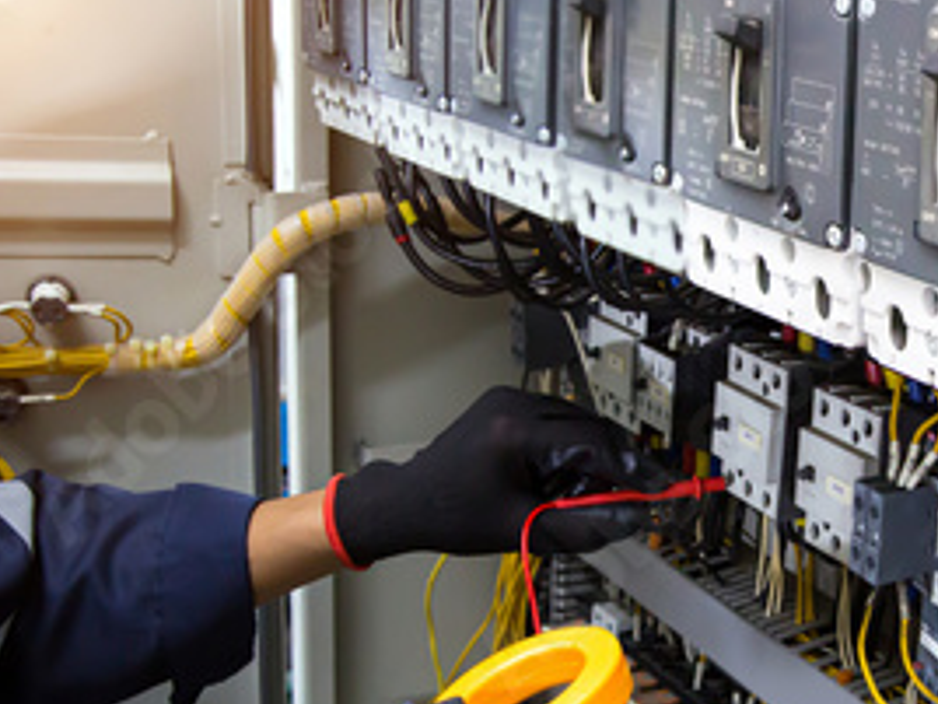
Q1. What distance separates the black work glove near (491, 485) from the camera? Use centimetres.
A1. I'd say 107.6 centimetres.

